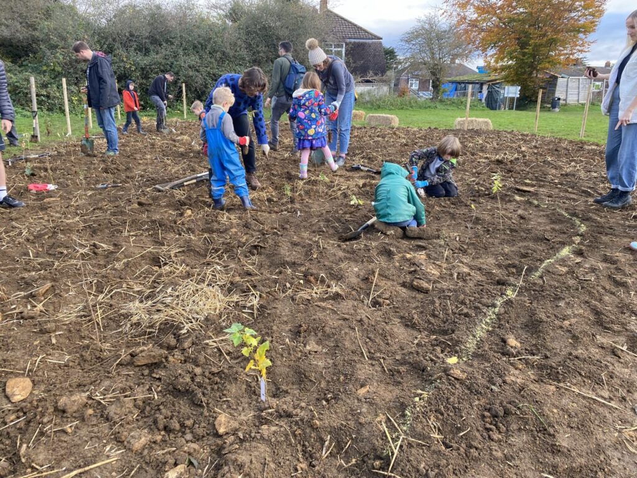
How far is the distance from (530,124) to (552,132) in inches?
143

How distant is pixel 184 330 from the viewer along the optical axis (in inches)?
106

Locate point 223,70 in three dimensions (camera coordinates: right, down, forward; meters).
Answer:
(-4.62, -8.23, 20.83)

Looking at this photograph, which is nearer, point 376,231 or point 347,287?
point 347,287

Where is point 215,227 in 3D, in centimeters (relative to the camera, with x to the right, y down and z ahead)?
(-105, -12, 435)

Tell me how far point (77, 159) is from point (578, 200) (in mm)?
7682

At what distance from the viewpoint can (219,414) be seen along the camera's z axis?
2.08 metres

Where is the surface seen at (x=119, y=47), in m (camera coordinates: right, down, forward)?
(-8.80, -8.44, 18.86)

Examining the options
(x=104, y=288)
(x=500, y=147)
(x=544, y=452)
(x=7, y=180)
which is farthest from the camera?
(x=500, y=147)

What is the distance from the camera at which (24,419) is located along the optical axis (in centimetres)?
201

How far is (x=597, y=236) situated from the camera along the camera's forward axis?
4.17 meters

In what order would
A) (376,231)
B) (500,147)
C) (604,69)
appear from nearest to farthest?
1. (376,231)
2. (500,147)
3. (604,69)

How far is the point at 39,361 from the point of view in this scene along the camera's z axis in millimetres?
2396

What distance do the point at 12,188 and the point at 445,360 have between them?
5.86 m

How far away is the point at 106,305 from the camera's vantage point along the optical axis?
2980 mm

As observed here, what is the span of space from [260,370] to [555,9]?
35.9 meters

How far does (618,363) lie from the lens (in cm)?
240

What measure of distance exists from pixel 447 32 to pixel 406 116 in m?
19.5

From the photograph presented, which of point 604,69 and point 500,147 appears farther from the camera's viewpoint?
point 604,69

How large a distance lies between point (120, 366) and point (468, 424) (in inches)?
73.7

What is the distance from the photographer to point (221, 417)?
2035mm

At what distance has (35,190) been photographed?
553 cm

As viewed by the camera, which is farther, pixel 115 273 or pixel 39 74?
pixel 39 74
